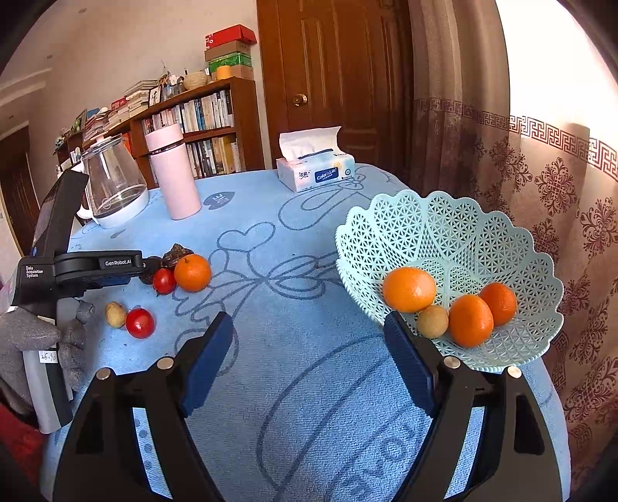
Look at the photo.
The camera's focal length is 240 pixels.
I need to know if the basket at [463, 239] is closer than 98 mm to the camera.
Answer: Nope
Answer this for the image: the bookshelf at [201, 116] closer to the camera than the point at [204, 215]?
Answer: Nope
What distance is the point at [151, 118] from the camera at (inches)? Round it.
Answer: ~42 in
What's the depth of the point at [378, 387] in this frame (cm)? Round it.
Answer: ~14 cm
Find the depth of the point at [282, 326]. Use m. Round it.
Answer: ~0.18 m
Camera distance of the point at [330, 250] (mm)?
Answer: ~263 mm
